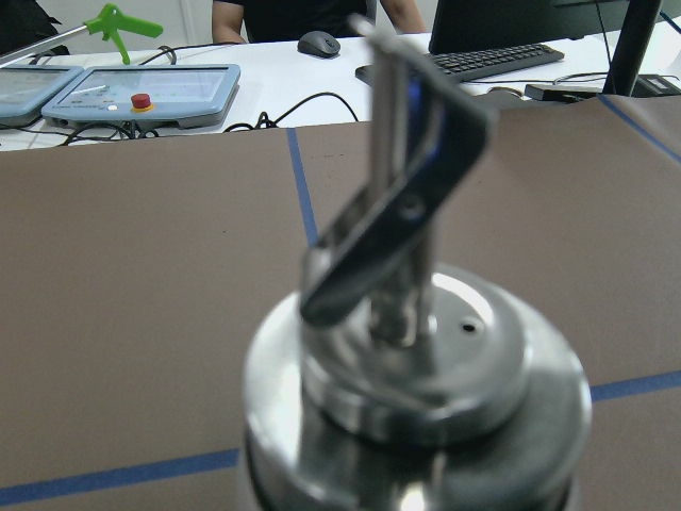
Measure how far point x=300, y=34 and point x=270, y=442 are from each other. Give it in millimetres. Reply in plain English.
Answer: ~1474 mm
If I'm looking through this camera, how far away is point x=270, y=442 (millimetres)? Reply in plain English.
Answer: Maybe 141 mm.
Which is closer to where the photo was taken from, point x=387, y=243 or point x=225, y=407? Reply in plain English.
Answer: Looks like point x=387, y=243.
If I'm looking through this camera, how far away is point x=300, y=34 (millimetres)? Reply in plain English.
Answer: Estimated at 1437 mm.
